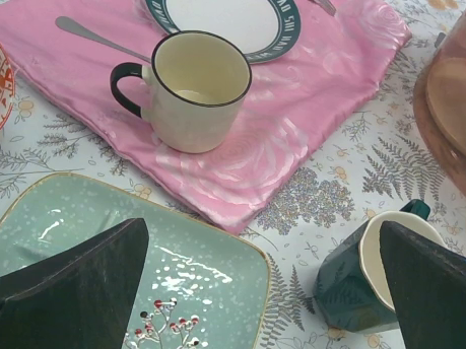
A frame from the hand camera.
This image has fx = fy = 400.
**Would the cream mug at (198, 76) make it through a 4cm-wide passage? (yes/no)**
No

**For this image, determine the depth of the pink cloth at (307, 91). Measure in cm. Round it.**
49cm

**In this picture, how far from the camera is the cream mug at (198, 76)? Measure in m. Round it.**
0.40m

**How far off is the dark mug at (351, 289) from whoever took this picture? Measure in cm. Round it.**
29cm

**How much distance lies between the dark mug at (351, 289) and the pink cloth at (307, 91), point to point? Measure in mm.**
273mm

